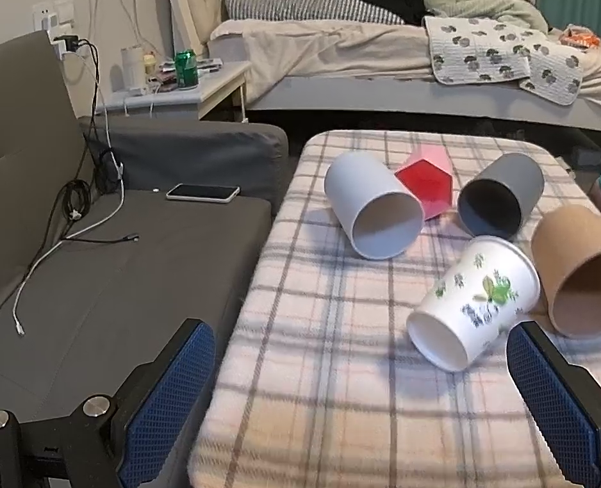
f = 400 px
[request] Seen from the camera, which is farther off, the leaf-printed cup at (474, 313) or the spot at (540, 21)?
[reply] the spot at (540, 21)
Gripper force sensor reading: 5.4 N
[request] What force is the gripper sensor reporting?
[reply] 5.4 N
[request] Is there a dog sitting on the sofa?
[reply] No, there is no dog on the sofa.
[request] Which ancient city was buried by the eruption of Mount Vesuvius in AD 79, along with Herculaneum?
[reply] Pompeii
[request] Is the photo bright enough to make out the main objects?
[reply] Yes, the indoor lighting is good enough to see the main objects clearly.
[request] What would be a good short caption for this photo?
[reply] Cups lying on a plaid cloth
